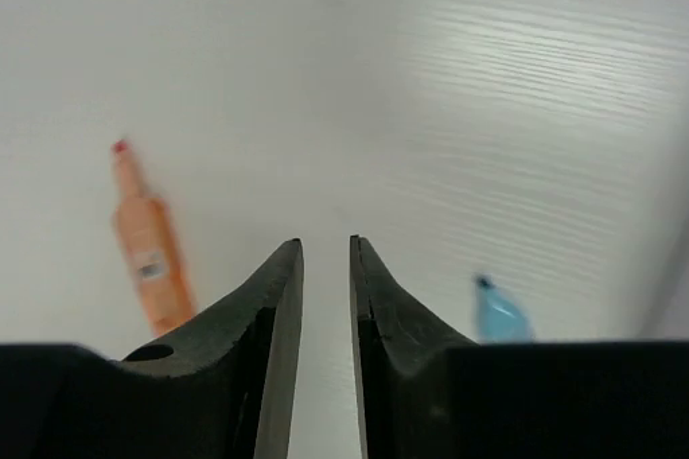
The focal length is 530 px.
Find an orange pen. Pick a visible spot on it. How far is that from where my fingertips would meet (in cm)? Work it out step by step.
Where the fingertips would meet: at (325, 249), depth ≈ 14.9 cm
Orange pen: at (143, 224), depth ≈ 27.5 cm
Ahead = object depth − fingertip depth = 27.5 − 14.9 = 12.6 cm
Right of the fingertips ≈ -9.9 cm
Down from the fingertips ≈ 0.4 cm
Total distance = √(ahead² + right² + down²) = √(12.6² + (-9.9)² + 0.4²) = 16.0 cm
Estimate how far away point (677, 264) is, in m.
0.25
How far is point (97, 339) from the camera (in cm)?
29.4
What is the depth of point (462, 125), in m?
0.26
